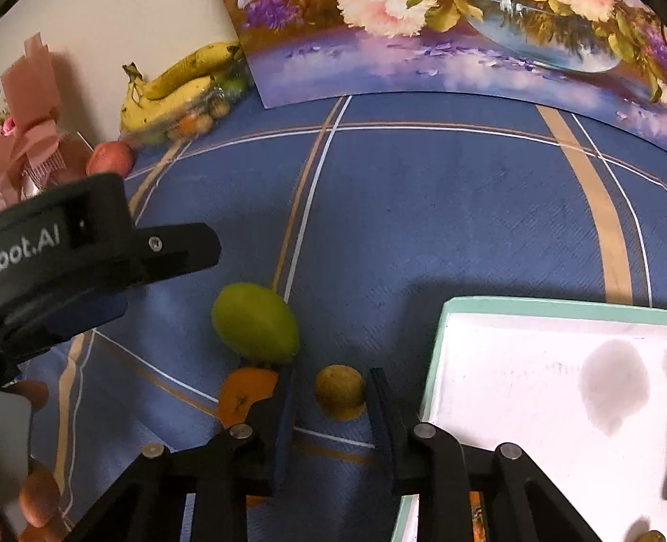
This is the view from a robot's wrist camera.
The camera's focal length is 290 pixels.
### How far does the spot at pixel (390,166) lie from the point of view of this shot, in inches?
7.5 inches

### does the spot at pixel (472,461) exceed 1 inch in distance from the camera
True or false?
True

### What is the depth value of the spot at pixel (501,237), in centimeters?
14.3 centimeters

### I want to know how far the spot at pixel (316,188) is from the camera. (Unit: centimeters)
19.6 centimeters

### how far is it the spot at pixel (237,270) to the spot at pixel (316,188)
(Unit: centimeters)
7.7 centimeters

